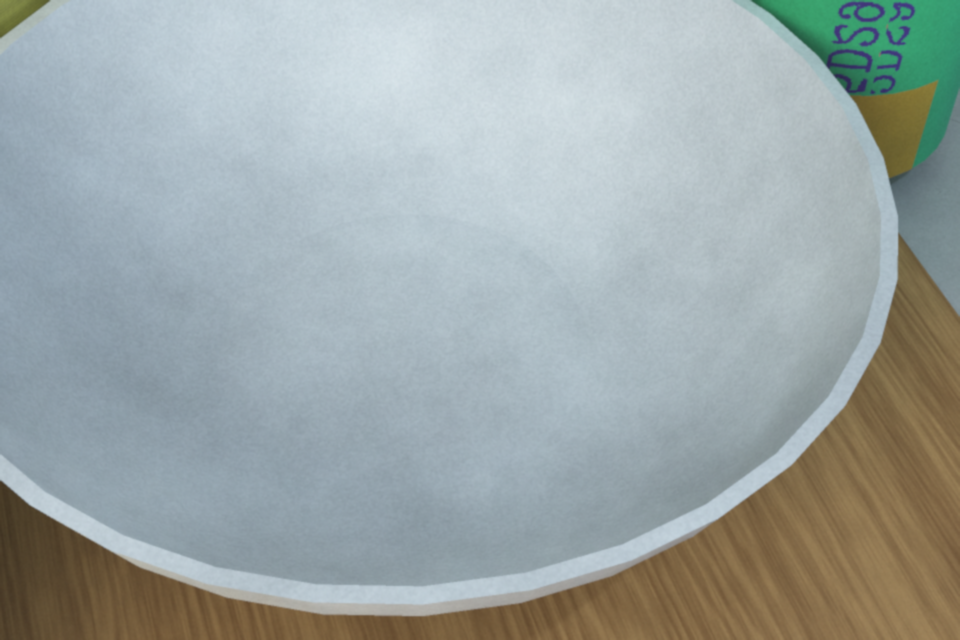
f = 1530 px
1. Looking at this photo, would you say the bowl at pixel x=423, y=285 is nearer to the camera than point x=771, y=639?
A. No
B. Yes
A.
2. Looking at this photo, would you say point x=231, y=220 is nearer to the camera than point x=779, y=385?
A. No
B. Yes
A.
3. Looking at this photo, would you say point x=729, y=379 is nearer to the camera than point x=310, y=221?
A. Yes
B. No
A.
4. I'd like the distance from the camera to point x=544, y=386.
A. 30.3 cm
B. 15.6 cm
A.
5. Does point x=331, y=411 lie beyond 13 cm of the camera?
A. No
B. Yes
B.
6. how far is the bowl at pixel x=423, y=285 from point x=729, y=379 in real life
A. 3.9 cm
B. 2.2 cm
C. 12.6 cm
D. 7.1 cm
D.
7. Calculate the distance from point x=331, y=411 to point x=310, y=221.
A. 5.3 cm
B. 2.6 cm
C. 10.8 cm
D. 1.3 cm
A.
